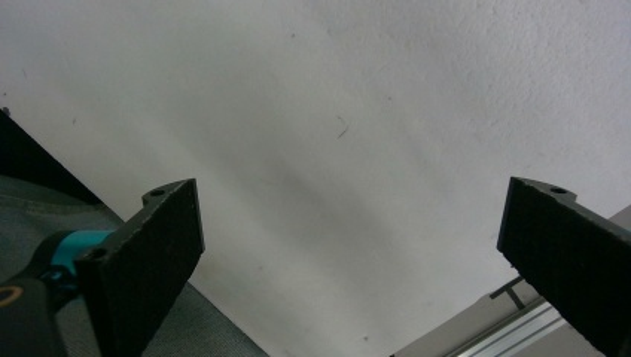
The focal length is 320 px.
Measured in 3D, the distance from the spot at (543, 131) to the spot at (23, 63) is 20 cm.
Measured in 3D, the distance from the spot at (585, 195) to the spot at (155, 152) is 18 cm.
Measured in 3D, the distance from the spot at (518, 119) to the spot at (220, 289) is 14 cm.
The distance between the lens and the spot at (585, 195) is 13 cm.
